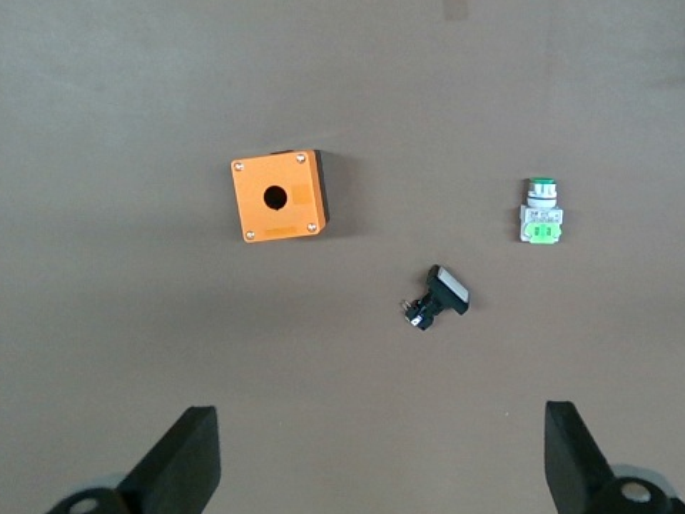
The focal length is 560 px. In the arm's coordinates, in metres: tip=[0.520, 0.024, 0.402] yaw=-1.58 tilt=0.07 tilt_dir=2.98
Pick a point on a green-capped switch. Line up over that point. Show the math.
Green-capped switch: pixel (540, 214)
Going straight down, the gripper lands at: (413, 206)
Offset right in the picture ≈ 0.124 m
Offset up in the picture ≈ -0.007 m
Picture right, in the arm's axes = (cos(yaw), sin(yaw)) = (cos(-1.58), sin(-1.58)) = (-0.009, -1.000)
Picture up, in the arm's axes = (-sin(yaw), cos(yaw)) = (1.000, -0.009)
Move = offset right × picture right + offset up × picture up = 0.124 × (-0.009, -1.000) + (-0.007) × (1.000, -0.009) = (-0.008, -0.124) m
New position = tip + move = (0.520, 0.024) + (-0.008, -0.124) = (0.512, -0.100) m
Length of the move = √((-0.008)² + (-0.124)²) = 0.124 m
Lined up before the move (within 0.02 m)? 0.124 ≥ 0.02, so no
